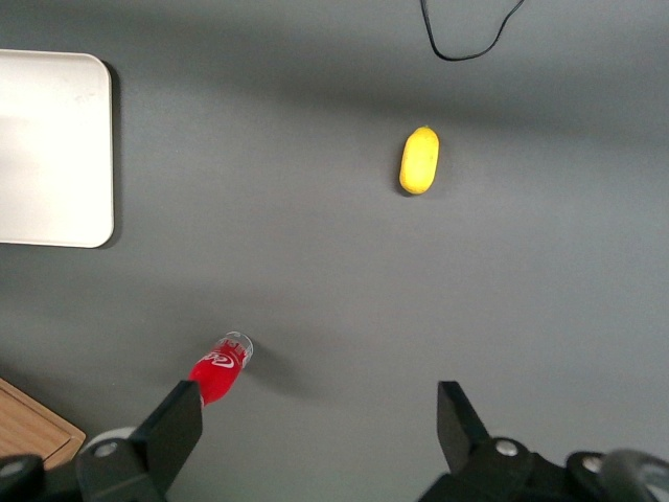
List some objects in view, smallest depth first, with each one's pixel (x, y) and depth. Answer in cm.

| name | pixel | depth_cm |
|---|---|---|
| yellow mango | [417, 173] | 51.1 |
| red coca-cola bottle | [216, 372] | 51.4 |

